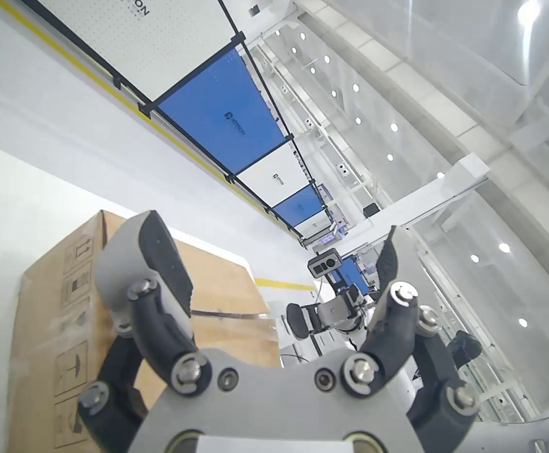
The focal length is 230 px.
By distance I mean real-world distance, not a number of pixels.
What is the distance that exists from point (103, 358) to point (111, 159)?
65.89 inches

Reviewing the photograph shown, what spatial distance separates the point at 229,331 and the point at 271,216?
4.232m

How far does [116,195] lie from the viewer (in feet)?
4.482

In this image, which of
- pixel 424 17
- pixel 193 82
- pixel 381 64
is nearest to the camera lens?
pixel 193 82

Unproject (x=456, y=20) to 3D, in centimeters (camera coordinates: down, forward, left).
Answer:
(-325.8, 315.9, -288.6)

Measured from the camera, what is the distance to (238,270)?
0.491 m

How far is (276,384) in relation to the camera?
0.188ft

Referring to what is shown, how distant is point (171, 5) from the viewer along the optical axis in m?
1.571

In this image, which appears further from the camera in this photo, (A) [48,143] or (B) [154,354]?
(A) [48,143]

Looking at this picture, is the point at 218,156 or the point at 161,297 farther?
the point at 218,156

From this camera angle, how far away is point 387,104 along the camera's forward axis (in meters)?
5.433

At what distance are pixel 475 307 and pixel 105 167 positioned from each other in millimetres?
7825

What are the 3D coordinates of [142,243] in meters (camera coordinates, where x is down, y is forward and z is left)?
(0.006, 0.084, 0.048)

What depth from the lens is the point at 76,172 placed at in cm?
117.9

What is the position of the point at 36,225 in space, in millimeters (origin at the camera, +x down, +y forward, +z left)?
(-1, 329, 358)

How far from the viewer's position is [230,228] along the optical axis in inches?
104.76

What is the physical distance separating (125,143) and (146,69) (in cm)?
75.7

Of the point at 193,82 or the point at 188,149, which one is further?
the point at 188,149

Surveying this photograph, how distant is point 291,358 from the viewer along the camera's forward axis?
219.3 centimetres

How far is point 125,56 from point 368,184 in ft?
20.487

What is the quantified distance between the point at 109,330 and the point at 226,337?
0.185 meters

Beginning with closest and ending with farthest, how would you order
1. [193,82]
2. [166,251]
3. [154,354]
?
[154,354]
[166,251]
[193,82]

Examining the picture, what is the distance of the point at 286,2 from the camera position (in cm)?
547.8
